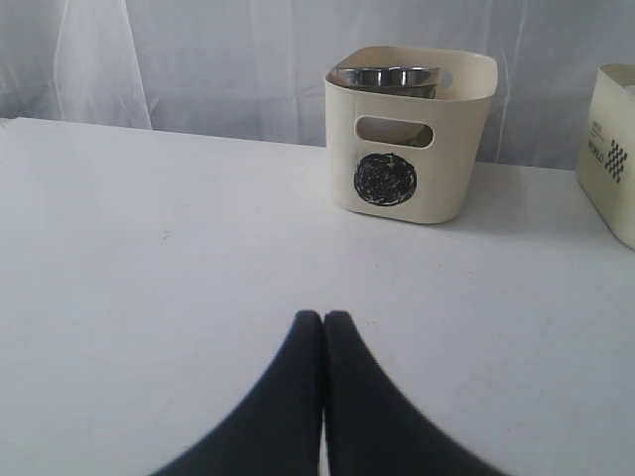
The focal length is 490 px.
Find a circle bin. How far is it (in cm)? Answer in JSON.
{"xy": [407, 180], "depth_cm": 56.6}
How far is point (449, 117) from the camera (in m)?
0.53
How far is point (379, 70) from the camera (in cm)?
68.4
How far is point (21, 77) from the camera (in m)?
0.95
